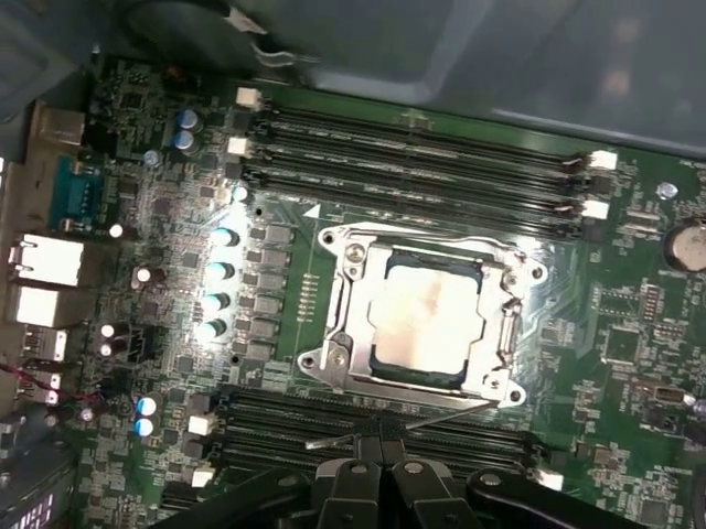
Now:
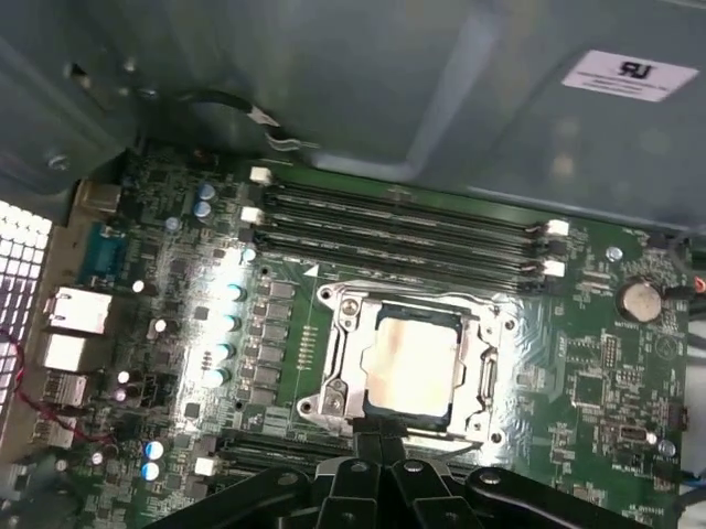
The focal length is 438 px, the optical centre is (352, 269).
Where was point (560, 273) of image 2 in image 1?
[602, 215]
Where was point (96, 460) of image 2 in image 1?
[86, 416]
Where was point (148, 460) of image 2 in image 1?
[141, 416]
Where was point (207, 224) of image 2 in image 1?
[192, 157]
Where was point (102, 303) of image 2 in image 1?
[73, 252]
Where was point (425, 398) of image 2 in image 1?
[438, 354]
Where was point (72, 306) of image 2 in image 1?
[39, 256]
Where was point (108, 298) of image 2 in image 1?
[80, 246]
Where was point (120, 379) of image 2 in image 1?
[104, 333]
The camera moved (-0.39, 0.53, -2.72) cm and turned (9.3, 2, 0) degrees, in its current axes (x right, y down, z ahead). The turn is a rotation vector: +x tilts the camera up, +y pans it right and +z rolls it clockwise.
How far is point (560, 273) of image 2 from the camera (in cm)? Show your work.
Match in image 1: (602, 215)
Lens distortion: small
Without the rotation = (602, 215) rotated by (-9.3, -2, 0) degrees = (581, 287)
Shift in x = 581 - 560 = 21 px
Pixels from centre = 581 - 352 = 229 px
Depth = (focal length * move right - pixels from centre * move ahead) / shift = (438 * (-0.39) - 229 * (-2.72)) / 21 = (-170.82 - (-622.88)) / 21 = 452.06 / 21 = 21.5 cm
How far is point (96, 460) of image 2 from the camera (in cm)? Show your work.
Match in image 1: (86, 416)
Lens distortion: small
Without the rotation = (86, 416) rotated by (-9.3, -2, 0) degrees = (44, 505)
Shift in x = 44 - 96 = -52 px
Pixels from centre = 44 - 352 = -308 px
Depth = (focal length * move right - pixels from centre * move ahead) / shift = (438 * (-0.39) - (-308) * (-2.72)) / (-52) = (-170.82 - 837.76) / (-52) = -1008.58 / (-52) = 19.4 cm
